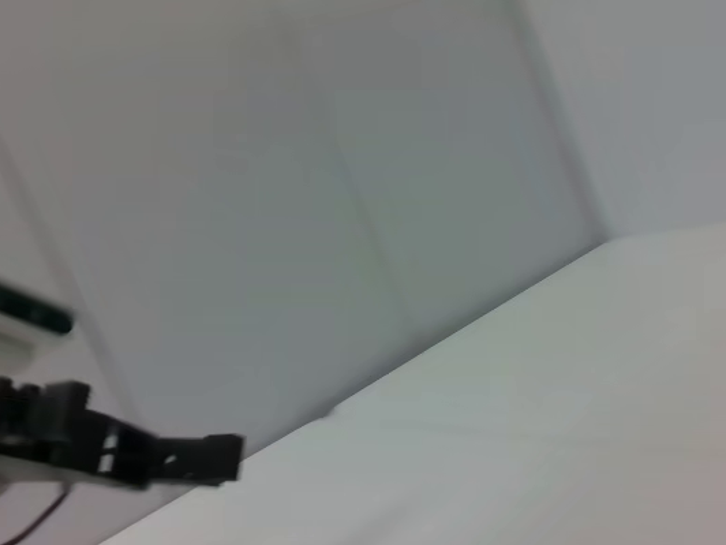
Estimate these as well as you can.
Estimate depth: the table at [553, 411]. Roughly is fine.
about 73 cm

Is the point at [362, 47] in excess of 50 cm from the lens?
yes

Please give distance of the table at [553, 411] from the point at [362, 47]. Roughly is fine.
about 58 cm

Depth-wise, which is further back, the point at [607, 470] or the point at [23, 510]?
the point at [23, 510]

